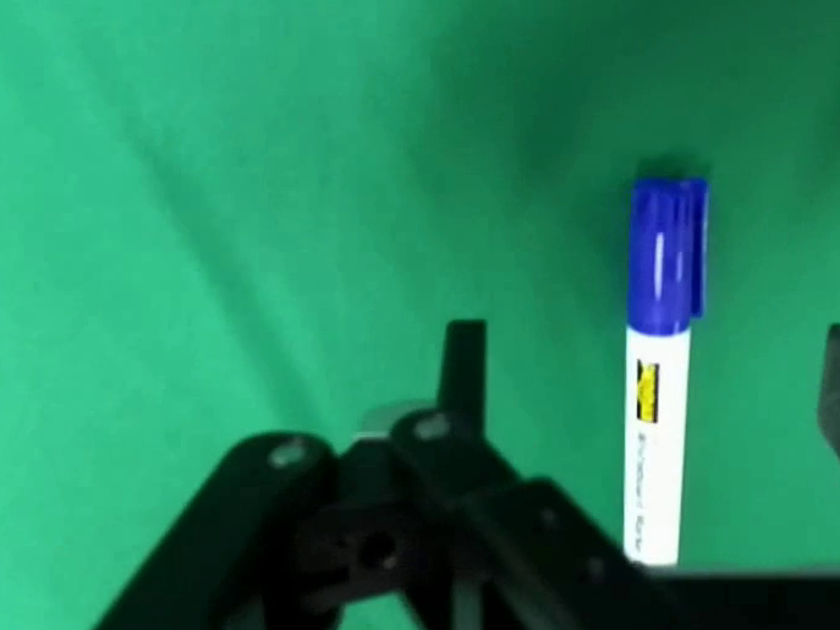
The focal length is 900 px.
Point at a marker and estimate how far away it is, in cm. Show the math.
Pixel: (658, 447)
Edge pixels: (625, 370), (688, 372)
Span in pixels = sqrt((688 - 625)**2 + (372 - 370)**2) = 63 px
Actual span ~ 1.6 cm
Distance from the camera = focal length * actual span / span in pixels = 900 * 1.6 / 63 = 22.9 cm
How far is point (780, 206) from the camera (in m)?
0.226
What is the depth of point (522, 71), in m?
0.207
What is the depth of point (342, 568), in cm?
11.5
